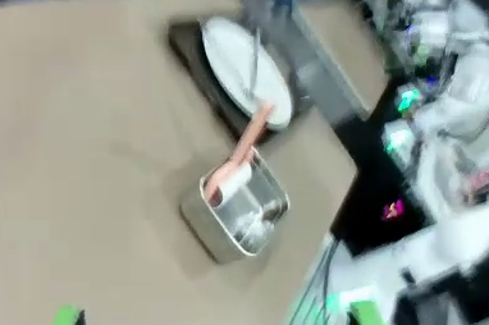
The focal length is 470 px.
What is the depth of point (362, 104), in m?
1.932
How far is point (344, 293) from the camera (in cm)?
106.7
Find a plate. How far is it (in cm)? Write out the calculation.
Pixel: (228, 41)
Edges: (208, 21), (286, 124)
Apparent size = sqrt((286 - 208)**2 + (124 - 21)**2) = 129 px
Actual size ~ 26.5 cm
Depth = focal length * actual size / apparent size = 470 * 26.5 / 129 = 96.6 cm
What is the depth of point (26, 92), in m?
0.523
